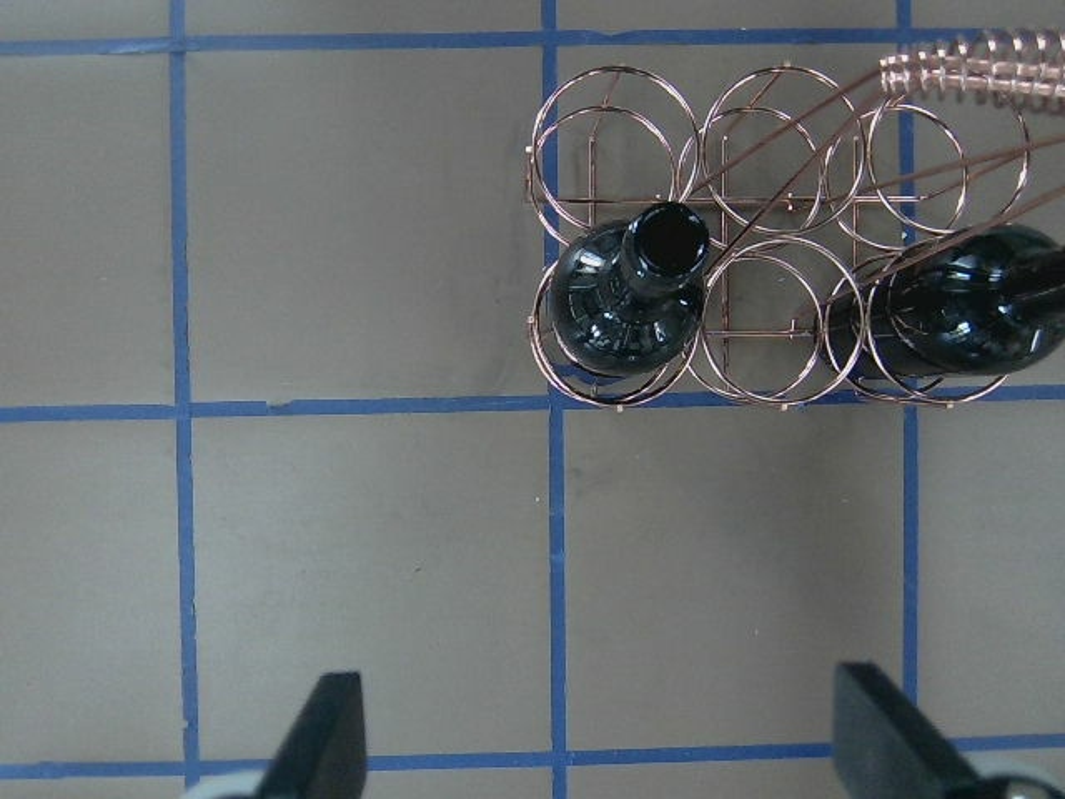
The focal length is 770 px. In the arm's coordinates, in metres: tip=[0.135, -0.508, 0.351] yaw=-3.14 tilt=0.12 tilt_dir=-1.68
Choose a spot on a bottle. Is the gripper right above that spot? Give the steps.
Bottle: at (601, 300)
Going straight down, the gripper lands at: (550, 502)
Error right in the image: about 0.019 m
Error up in the image: about 0.106 m
Image right, in the arm's axes = (cos(yaw), sin(yaw)) = (cos(-3.14), sin(-3.14)) = (-1.000, -0.002)
Image up, in the arm's axes = (-sin(yaw), cos(yaw)) = (0.002, -1.000)
Move = error right * image right + error up * image up = 0.019 * (-1.000, -0.002) + 0.106 * (0.002, -1.000) = (-0.019, -0.106) m
New position = tip + move = (0.135, -0.508) + (-0.019, -0.106) = (0.116, -0.614) m
Distance to move = sqrt((-0.019)^2 + (-0.106)^2) = 0.108 m
Lined up (within 0.02 m)? 0.108 >= 0.02, so no
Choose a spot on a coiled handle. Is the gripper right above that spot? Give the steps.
Coiled handle: at (1015, 67)
Going straight down, the gripper lands at: (550, 502)
Error right in the image: about 0.107 m
Error up in the image: about 0.139 m
Image right, in the arm's axes = (cos(yaw), sin(yaw)) = (cos(-3.14), sin(-3.14)) = (-1.000, -0.002)
Image up, in the arm's axes = (-sin(yaw), cos(yaw)) = (0.002, -1.000)
Move = error right * image right + error up * image up = 0.107 * (-1.000, -0.002) + 0.139 * (0.002, -1.000) = (-0.107, -0.139) m
New position = tip + move = (0.135, -0.508) + (-0.107, -0.139) = (0.028, -0.647) m
Distance to move = sqrt((-0.107)^2 + (-0.139)^2) = 0.175 m
Lined up (within 0.02 m)? 0.175 >= 0.02, so no
